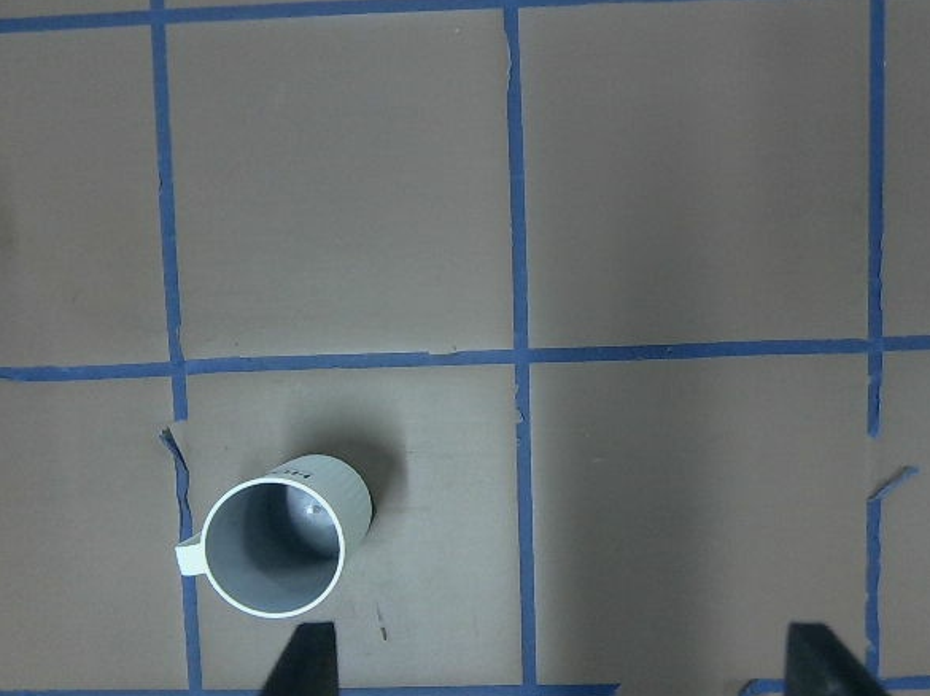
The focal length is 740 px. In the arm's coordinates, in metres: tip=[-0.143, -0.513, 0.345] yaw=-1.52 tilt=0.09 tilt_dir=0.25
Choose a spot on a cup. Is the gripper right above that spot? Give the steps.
Cup: pixel (274, 544)
Where the gripper would land: (531, 447)
Gap right in the image ~ -0.175 m
Gap up in the image ~ -0.060 m
Image right, in the arm's axes = (cos(yaw), sin(yaw)) = (cos(-1.52), sin(-1.52)) = (0.051, -0.999)
Image up, in the arm's axes = (-sin(yaw), cos(yaw)) = (0.999, 0.051)
Move = gap right * image right + gap up * image up = -0.175 * (0.051, -0.999) + (-0.060) * (0.999, 0.051) = (-0.069, 0.172) m
New position = tip + move = (-0.143, -0.513) + (-0.069, 0.172) = (-0.212, -0.341) m
Length of the move = sqrt((-0.069)**2 + 0.172**2) = 0.185 m
Lined up (within 0.02 m)? 0.185 >= 0.02, so no
